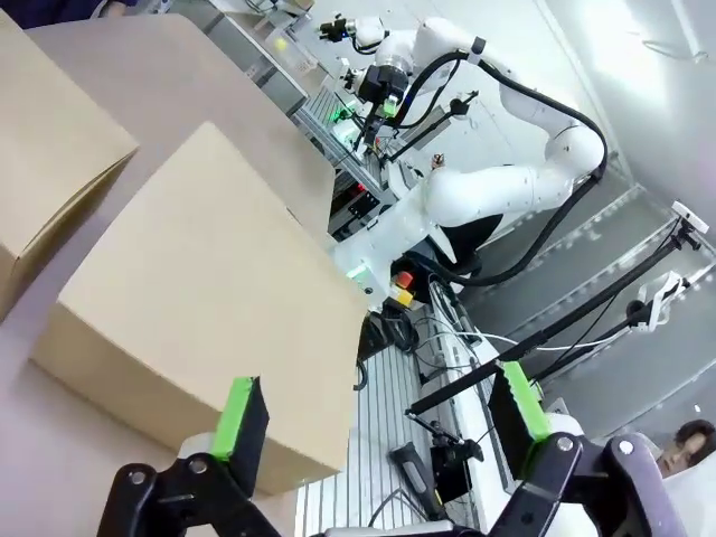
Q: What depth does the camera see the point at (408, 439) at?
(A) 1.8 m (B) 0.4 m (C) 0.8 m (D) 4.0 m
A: (C)
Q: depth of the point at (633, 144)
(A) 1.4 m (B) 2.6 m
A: (B)
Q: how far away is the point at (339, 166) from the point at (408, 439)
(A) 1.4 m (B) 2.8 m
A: (A)
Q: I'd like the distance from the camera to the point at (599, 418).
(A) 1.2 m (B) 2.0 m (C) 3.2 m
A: (B)
